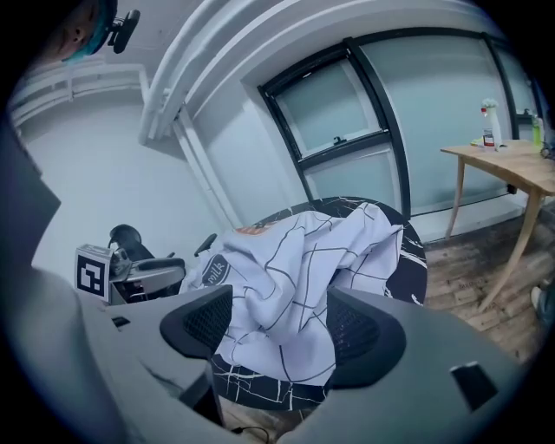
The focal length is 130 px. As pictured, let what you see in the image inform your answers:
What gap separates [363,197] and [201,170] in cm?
163.5

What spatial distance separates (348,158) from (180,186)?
5.764 ft

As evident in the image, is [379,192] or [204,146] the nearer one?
[379,192]

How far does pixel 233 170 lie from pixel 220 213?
0.470 metres

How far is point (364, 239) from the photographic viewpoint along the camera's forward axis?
148mm

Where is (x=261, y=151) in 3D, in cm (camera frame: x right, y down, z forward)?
(-13.2, -58.6, 101.0)

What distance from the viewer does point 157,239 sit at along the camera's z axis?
993 mm

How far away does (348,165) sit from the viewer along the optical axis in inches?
41.60

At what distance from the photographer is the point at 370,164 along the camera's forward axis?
96.3 cm

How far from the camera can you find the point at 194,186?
140.0 cm

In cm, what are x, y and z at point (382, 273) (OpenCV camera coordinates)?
(15.2, 7.5, 15.2)

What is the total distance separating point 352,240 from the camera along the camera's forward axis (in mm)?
144

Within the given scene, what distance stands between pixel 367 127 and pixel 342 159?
368mm

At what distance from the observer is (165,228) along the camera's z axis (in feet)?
3.522

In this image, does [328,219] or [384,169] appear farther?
[384,169]

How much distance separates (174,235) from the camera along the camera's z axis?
1.143m

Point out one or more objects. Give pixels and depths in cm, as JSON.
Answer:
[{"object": "cloth", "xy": [294, 259], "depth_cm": 14.4}]

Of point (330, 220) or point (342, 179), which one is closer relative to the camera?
point (330, 220)
